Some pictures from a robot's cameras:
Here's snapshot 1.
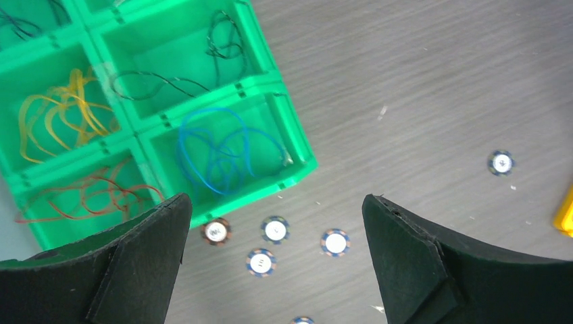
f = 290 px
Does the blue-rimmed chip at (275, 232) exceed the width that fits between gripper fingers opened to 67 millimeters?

no

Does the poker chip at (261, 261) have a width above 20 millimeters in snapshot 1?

yes

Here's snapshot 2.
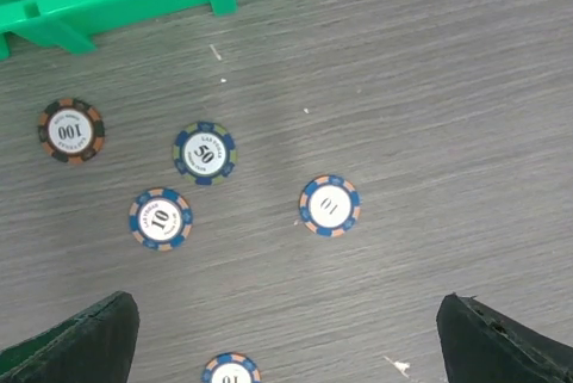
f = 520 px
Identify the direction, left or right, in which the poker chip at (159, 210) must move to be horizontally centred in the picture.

right

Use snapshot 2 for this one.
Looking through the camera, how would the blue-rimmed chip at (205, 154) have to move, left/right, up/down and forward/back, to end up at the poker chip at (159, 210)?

31 millimeters to the left, then 36 millimeters down, then 4 millimeters forward

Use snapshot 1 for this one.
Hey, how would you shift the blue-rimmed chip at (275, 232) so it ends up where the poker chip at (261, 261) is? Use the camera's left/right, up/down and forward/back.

19 millimeters to the left, then 42 millimeters down, then 0 millimeters forward

